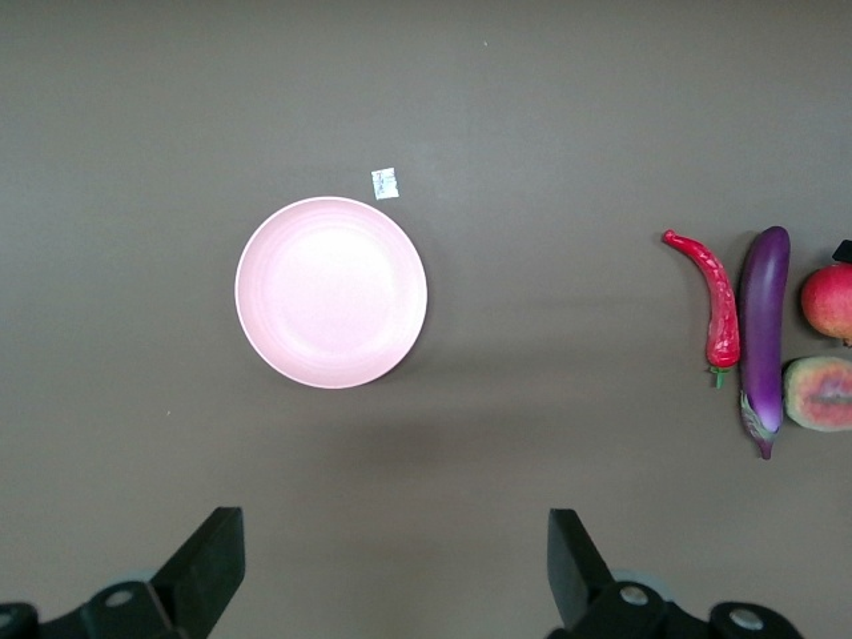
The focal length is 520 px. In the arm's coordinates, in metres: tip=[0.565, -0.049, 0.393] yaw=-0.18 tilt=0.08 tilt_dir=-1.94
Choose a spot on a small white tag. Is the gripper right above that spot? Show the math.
Small white tag: at (386, 189)
Spot straight below the gripper: (425, 323)
Error right in the picture ~ -0.038 m
Error up in the picture ~ 0.141 m
Picture right, in the arm's axes = (cos(yaw), sin(yaw)) = (cos(-0.18), sin(-0.18)) = (0.984, -0.179)
Picture up, in the arm's axes = (-sin(yaw), cos(yaw)) = (0.179, 0.984)
Move = error right * picture right + error up * picture up = -0.038 * (0.984, -0.179) + 0.141 * (0.179, 0.984) = (-0.012, 0.146) m
Target = tip + move = (0.565, -0.049) + (-0.012, 0.146) = (0.553, 0.097) m
Length of the move = sqrt((-0.012)**2 + 0.146**2) = 0.146 m
Lined up (within 0.02 m)? 0.146 >= 0.02, so no
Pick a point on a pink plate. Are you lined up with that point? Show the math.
Pink plate: at (329, 286)
Spot straight below the gripper: (425, 323)
Error right in the picture ~ -0.100 m
Error up in the picture ~ 0.042 m
Picture right, in the arm's axes = (cos(yaw), sin(yaw)) = (cos(-0.18), sin(-0.18)) = (0.984, -0.179)
Picture up, in the arm's axes = (-sin(yaw), cos(yaw)) = (0.179, 0.984)
Move = error right * picture right + error up * picture up = -0.100 * (0.984, -0.179) + 0.042 * (0.179, 0.984) = (-0.091, 0.059) m
Target = tip + move = (0.565, -0.049) + (-0.091, 0.059) = (0.474, 0.010) m
Length of the move = sqrt((-0.091)**2 + 0.059**2) = 0.108 m
Lined up (within 0.02 m)? 0.108 >= 0.02, so no
